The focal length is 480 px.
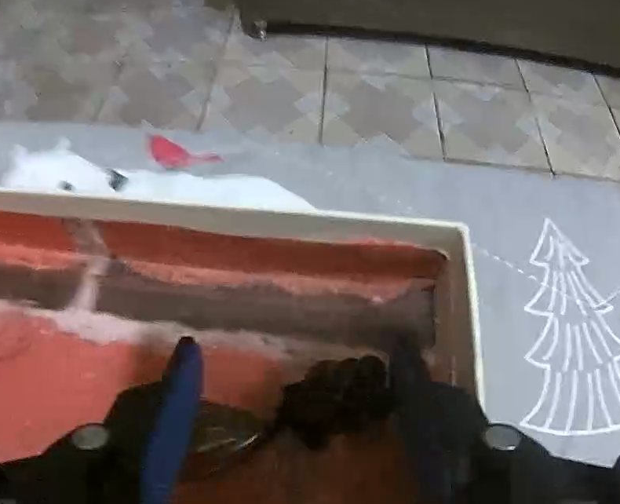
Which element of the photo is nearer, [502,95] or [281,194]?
[281,194]

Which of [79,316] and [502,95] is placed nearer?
[79,316]

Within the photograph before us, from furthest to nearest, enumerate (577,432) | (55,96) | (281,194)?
(55,96) → (281,194) → (577,432)

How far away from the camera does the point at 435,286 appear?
0.152m

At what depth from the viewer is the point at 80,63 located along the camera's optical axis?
4.325ft

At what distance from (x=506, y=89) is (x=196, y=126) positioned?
0.896 meters

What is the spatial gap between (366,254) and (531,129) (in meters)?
1.281

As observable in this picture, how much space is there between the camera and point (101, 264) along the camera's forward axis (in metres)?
0.159

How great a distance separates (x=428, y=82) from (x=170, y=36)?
2.665 feet

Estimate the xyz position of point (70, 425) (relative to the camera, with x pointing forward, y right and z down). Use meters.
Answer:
(0.132, -0.074, 0.056)

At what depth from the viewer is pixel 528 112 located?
4.123 ft

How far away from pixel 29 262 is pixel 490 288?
16.6 centimetres

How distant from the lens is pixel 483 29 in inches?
49.26

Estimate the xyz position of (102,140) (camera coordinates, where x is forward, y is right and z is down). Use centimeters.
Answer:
(18.8, -8.8, -4.6)

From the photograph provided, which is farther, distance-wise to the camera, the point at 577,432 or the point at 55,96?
the point at 55,96

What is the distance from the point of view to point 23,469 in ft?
0.231

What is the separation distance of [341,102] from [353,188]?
3.700 feet

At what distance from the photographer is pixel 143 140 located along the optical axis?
0.189 metres

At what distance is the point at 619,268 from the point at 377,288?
0.100 meters

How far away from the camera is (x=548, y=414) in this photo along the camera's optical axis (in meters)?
0.137

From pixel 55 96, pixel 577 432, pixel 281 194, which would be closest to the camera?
pixel 577 432

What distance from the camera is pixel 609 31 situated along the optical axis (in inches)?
45.72

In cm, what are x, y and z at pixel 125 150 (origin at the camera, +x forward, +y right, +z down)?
(18.5, -7.5, -4.1)
